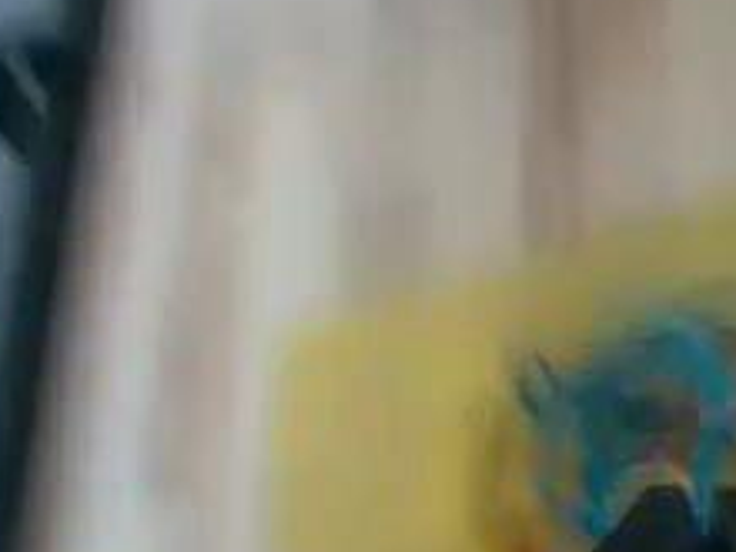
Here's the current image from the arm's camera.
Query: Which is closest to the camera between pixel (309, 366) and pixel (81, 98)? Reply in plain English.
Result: Between pixel (309, 366) and pixel (81, 98), the one closer to the camera is pixel (309, 366).
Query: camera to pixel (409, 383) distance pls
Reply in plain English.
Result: The camera sees pixel (409, 383) at a depth of 385 mm.
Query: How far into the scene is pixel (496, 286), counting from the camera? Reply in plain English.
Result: Measured from the camera, pixel (496, 286) is 377 mm away.
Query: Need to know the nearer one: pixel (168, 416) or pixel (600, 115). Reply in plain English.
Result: Between pixel (168, 416) and pixel (600, 115), the one closer to the camera is pixel (600, 115).
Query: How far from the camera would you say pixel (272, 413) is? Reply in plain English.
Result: By my estimate, pixel (272, 413) is 417 mm from the camera.
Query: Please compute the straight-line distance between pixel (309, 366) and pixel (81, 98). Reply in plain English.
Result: As the crow flies, pixel (309, 366) to pixel (81, 98) is 204 mm.
